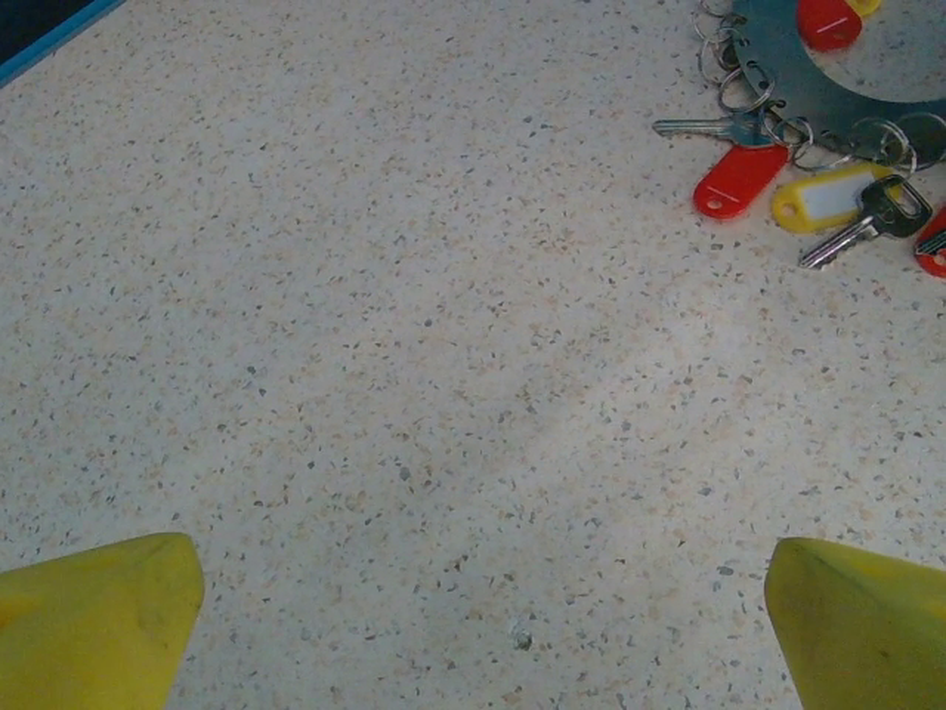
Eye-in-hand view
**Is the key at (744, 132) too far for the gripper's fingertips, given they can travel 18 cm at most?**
yes

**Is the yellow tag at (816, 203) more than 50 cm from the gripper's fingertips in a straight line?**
no

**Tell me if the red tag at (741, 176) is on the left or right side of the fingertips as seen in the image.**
right

